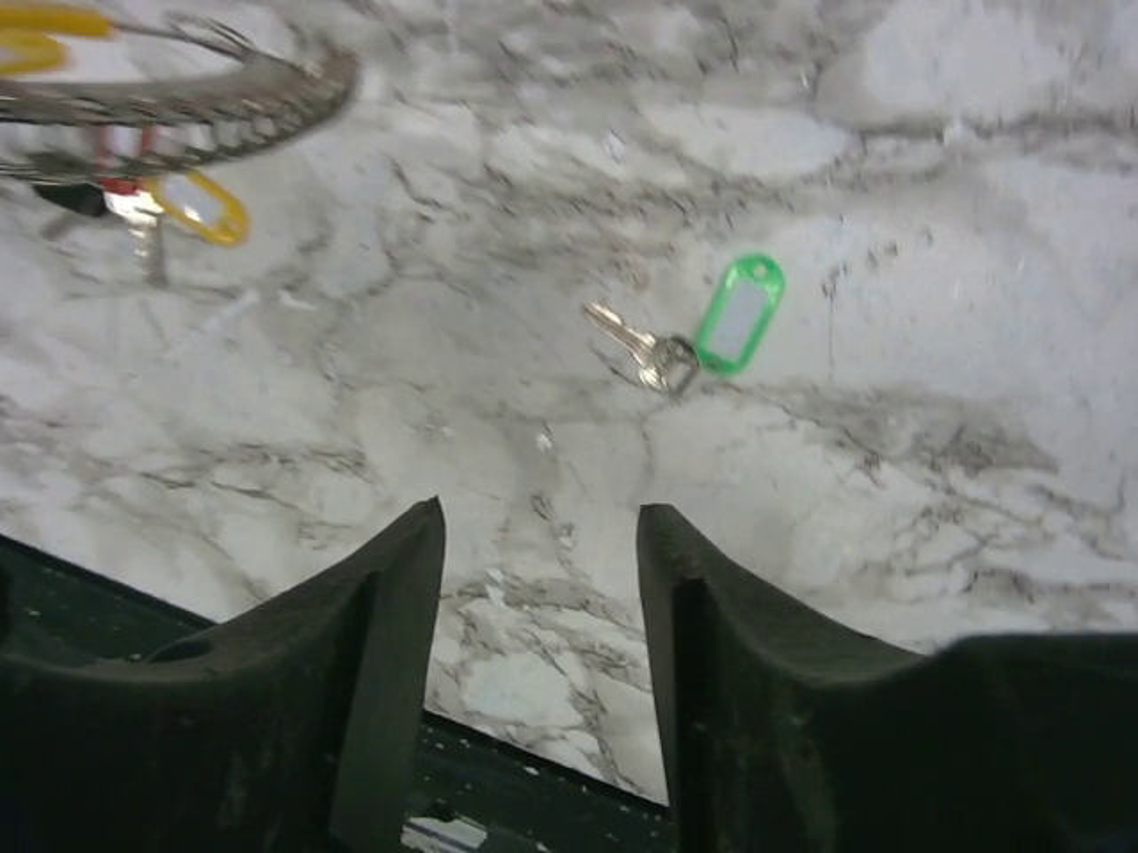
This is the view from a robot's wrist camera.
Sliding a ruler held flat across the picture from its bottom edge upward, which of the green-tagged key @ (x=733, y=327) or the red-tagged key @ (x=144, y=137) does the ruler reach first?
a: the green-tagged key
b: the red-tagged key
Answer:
a: the green-tagged key
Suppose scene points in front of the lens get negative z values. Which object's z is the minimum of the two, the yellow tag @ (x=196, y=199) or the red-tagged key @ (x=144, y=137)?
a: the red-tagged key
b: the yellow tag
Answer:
b: the yellow tag
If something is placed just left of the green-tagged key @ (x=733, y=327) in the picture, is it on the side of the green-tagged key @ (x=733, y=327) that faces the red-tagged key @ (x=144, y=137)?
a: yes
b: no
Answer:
a: yes
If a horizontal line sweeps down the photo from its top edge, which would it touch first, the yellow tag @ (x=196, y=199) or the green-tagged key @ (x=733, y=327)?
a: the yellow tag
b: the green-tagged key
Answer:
a: the yellow tag
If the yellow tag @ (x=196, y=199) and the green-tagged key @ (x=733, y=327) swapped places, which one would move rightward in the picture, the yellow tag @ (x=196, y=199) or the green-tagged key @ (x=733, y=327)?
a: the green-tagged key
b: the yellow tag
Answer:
b: the yellow tag
